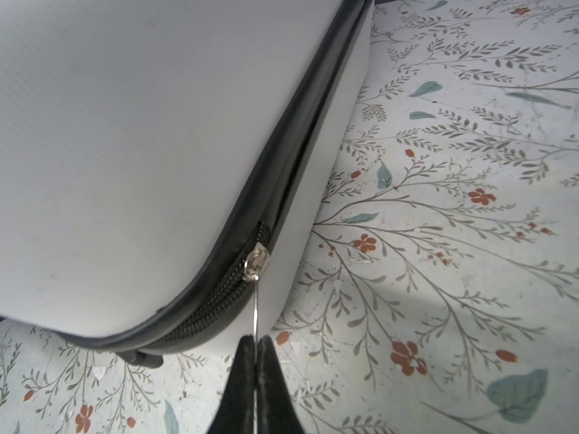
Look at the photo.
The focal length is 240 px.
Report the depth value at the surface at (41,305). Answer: 5.5 cm.
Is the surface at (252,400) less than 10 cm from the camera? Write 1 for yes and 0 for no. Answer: 1
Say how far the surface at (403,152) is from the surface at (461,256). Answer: 10.1 cm.
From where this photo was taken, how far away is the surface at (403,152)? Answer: 24.4 cm.
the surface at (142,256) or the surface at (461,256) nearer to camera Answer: The surface at (142,256).
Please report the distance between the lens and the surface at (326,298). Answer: 19.1 cm.
